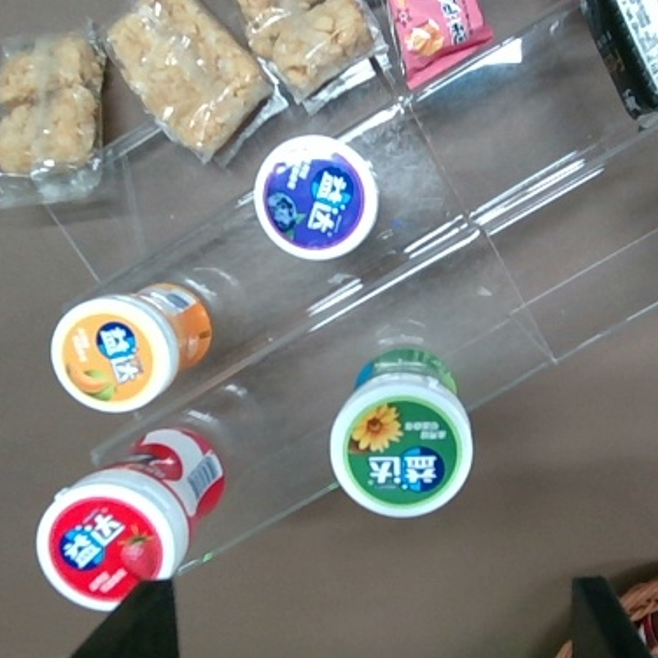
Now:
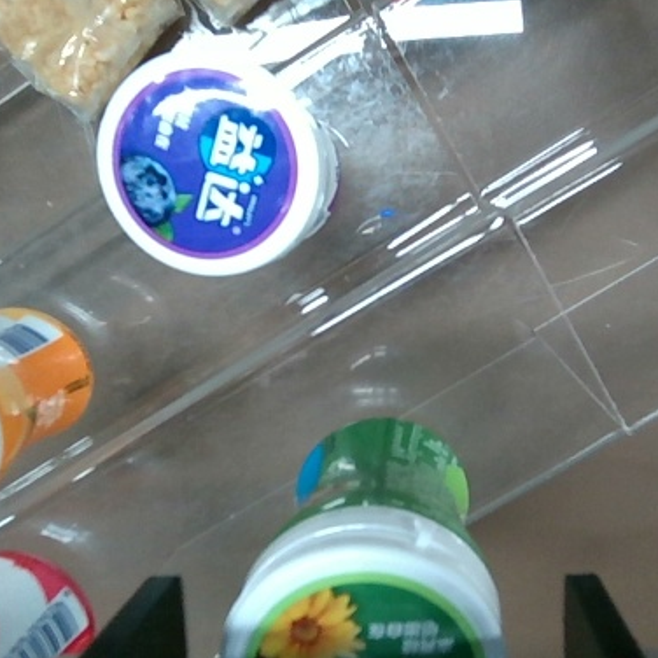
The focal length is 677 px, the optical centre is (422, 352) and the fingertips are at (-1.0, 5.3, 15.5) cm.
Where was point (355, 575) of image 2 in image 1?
[399, 397]
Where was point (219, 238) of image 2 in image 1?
[320, 239]
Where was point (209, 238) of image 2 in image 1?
[314, 239]
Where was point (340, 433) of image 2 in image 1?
[380, 356]
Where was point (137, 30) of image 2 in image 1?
[243, 103]
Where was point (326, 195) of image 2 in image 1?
[374, 215]
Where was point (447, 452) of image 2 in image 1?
[444, 368]
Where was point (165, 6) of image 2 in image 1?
[263, 88]
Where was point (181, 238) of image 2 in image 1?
[298, 238]
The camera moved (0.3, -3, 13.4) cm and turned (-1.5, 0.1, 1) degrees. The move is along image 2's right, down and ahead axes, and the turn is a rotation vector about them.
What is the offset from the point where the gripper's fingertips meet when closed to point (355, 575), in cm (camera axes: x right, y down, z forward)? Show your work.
In image 1: (399, 397)
Lens distortion: small
With the camera's turn undone = (399, 397) rotated by (1.5, -0.1, -1) degrees = (398, 380)
Parallax in y = 380 - 575 = -195 px
Pixels from centre = 380 - 352 = 28 px
Depth = (focal length * move down - pixels from centre * move ahead) / parallax = (677 * (-3) - 28 * 13.4) / (-195) = (-2031 - 375.2) / (-195) = -2406.2 / (-195) = 12.3 cm
Right of the camera = (x - centre x) * depth / focal length = (355 - 422) * 12.3 / 677 = -1.2 cm
Down from the camera = (y - centre y) * depth / focal length = (575 - 352) * 12.3 / 677 = 4.1 cm
From the fingertips = (right, down, depth) - fingertips = (-1.2, 4.1, 12.3) - (-1.0, 5.3, 15.5) = (-0.2, -1.2, -3.2) cm
Between the fingers? maybe
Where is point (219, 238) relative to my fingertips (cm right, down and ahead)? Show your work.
In image 1: (320, 239)
Lens distortion: small
With the camera's turn undone = (320, 239) rotated by (1.5, -0.1, -1) degrees = (316, 222)
Parallax in x = 316 - 219 = 97 px
Pixels from centre = 316 - 422 = -106 px
Depth = (focal length * move right - pixels from centre * move ahead) / parallax = (677 * 0.3 - (-106) * 13.4) / 97 = (203.1 - (-1420.4)) / 97 = 1623.5 / 97 = 16.7 cm
Right of the camera = (x - centre x) * depth / focal length = (219 - 422) * 16.7 / 677 = -5.0 cm
Down from the camera = (y - centre y) * depth / focal length = (238 - 352) * 16.7 / 677 = -2.8 cm
From the fingertips = (right, down, depth) - fingertips = (-5.0, -2.8, 16.7) - (-1.0, 5.3, 15.5) = (-4.0, -8.1, 1.2) cm
Between the fingers? no
